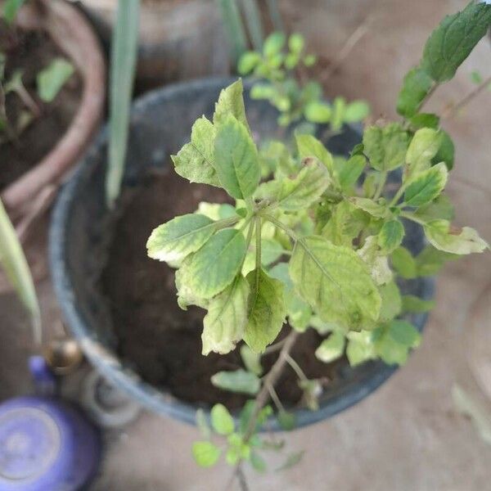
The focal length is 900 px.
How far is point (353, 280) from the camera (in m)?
0.44
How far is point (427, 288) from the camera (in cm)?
68.3
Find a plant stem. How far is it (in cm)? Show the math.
Location: (270, 382)
Opposite edges: (244, 441), (295, 331)
Apparent size = √((295 − 244)² + (441 − 331)²) = 121 px
True size ≈ 8.1 cm
Distance = focal length × true size / apparent size = 900 × 8.1 / 121 = 60.2 cm
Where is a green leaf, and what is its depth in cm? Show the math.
Location: (335, 282)
Opposite edges: (295, 243), (372, 322)
Apparent size = √((372 − 295)² + (322 − 243)²) = 110 px
True size ≈ 5.5 cm
Distance = focal length × true size / apparent size = 900 × 5.5 / 110 = 45.0 cm
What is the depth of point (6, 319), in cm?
85.2
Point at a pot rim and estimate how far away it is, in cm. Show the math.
Location: (124, 371)
Opposite edges: (56, 211), (327, 417)
Apparent size = √((327 − 56)² + (417 − 211)²) = 340 px
True size ≈ 25.1 cm
Distance = focal length × true size / apparent size = 900 × 25.1 / 340 = 66.4 cm
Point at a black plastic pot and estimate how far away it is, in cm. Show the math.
Location: (96, 236)
Opposite edges: (86, 157), (335, 412)
Apparent size = √((335 − 86)² + (412 − 157)²) = 356 px
True size ≈ 28.6 cm
Distance = focal length × true size / apparent size = 900 × 28.6 / 356 = 72.3 cm
